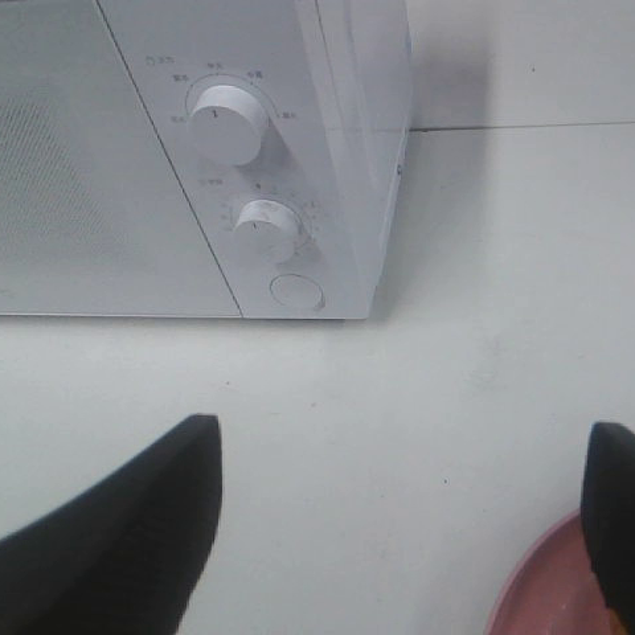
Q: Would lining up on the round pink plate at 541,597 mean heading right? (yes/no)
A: Yes
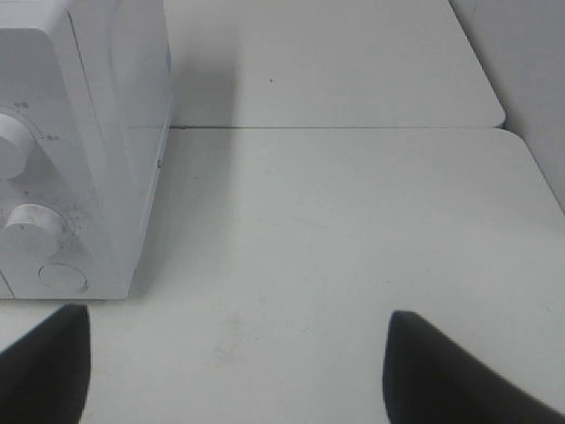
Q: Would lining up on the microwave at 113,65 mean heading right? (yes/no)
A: No
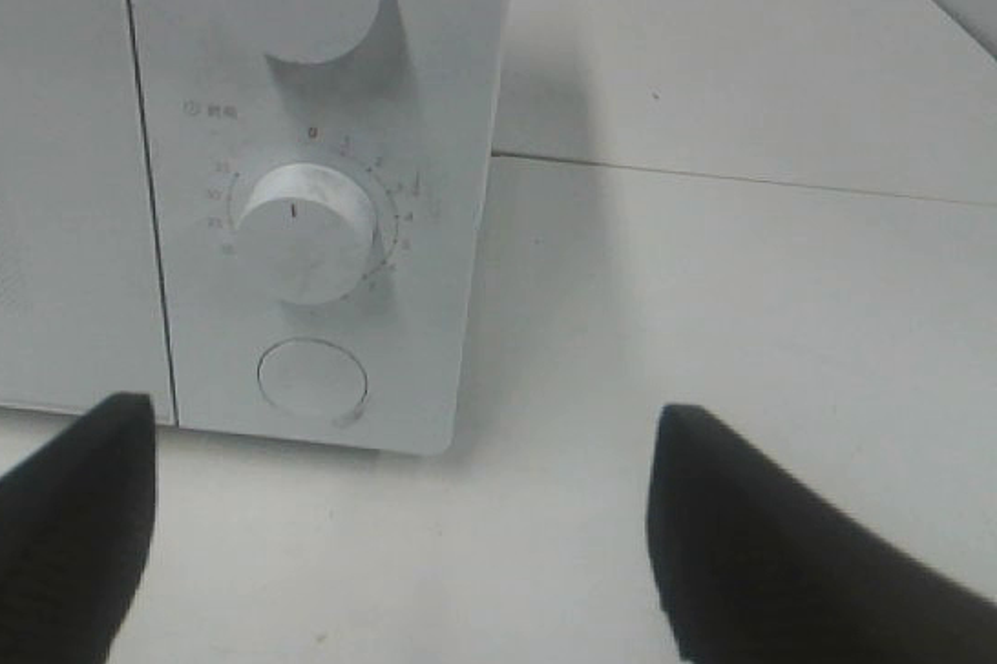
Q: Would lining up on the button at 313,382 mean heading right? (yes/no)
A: No
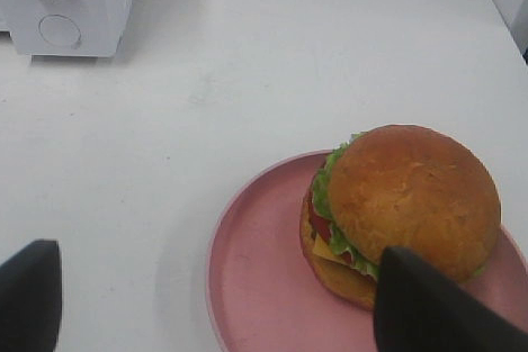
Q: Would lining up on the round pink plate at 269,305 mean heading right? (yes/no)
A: Yes
